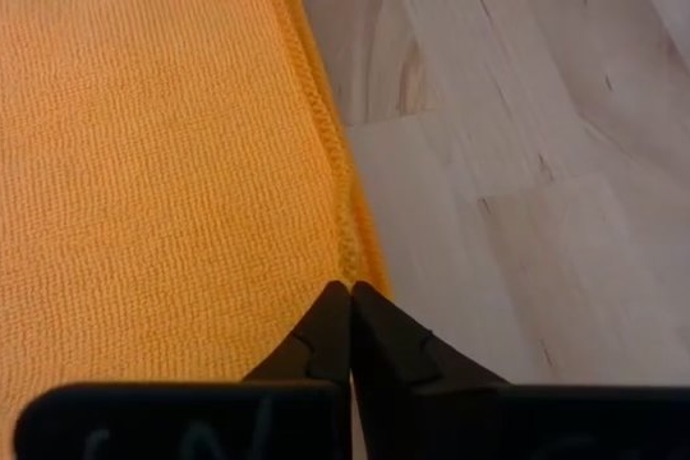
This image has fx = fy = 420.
<question>From the fingertips, how far forward (along the gripper axis) is the towel at (110, 180)? No need to be exact. Write numbers in words.</question>
<answer>three centimetres</answer>
<question>What lateral offset do the fingertips have to make up to be aligned with the towel at (110, 180)? No need to be exact. Write numbers in words.</question>
<answer>seven centimetres left</answer>
<question>Would you say the end effector should go up or down, in its camera view, to point directly at the towel at (110, 180)?</question>
<answer>up</answer>
